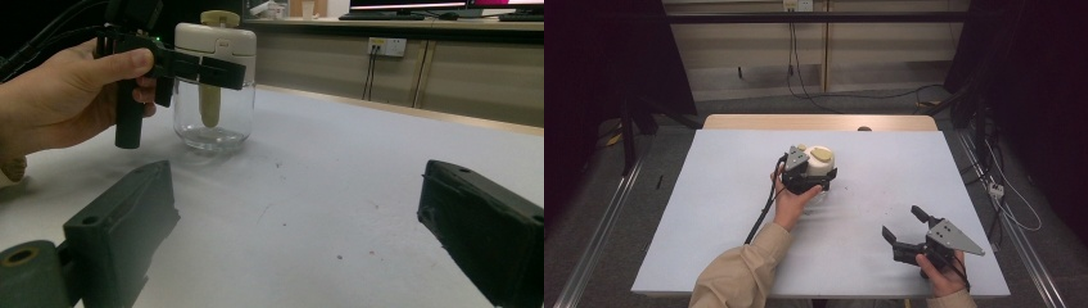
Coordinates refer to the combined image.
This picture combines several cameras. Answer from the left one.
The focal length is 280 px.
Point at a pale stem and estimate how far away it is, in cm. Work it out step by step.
Pixel: (209, 101)
Endpoints: (199, 106), (219, 106)
Size in the image = 219 - 199 = 20 px
Actual size ≈ 2.0 cm
Distance = focal length × actual size / size in the image = 280 × 2.0 / 20 = 28.0 cm
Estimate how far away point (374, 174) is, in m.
0.266
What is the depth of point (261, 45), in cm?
166.1
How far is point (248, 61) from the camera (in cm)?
26.8
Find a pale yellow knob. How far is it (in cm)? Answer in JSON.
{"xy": [219, 17], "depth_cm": 24.9}
